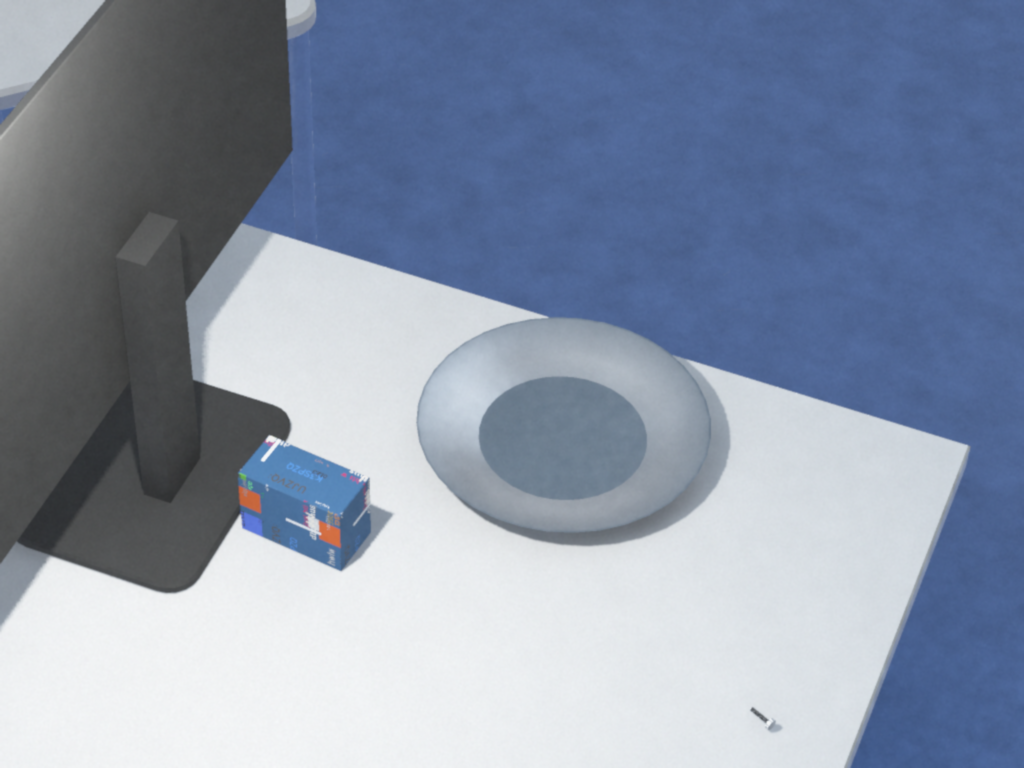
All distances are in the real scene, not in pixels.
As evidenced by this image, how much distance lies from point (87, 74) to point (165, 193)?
20.6 cm

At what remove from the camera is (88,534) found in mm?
2032

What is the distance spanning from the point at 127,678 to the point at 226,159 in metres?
0.429

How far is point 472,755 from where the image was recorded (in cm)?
190.2

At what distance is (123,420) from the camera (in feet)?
6.962

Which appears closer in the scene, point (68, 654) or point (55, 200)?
point (55, 200)

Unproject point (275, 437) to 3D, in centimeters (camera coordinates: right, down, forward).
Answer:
(-20.1, 4.6, 211.3)

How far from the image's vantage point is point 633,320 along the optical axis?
3.264 m

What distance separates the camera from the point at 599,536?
81.07 inches

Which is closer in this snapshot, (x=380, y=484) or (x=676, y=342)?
(x=380, y=484)

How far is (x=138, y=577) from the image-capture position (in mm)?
2003

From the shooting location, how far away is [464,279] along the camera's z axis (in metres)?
3.309

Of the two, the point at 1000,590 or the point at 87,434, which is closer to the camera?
the point at 87,434

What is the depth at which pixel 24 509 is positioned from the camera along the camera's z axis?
184.8 cm

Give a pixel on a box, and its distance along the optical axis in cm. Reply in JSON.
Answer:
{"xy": [305, 502], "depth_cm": 198.5}

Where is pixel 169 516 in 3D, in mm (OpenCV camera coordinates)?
(-283, 109, 2048)

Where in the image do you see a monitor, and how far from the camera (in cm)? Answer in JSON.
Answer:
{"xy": [119, 276], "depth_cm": 188.4}

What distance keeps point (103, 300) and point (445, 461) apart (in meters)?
0.354

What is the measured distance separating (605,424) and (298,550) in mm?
296
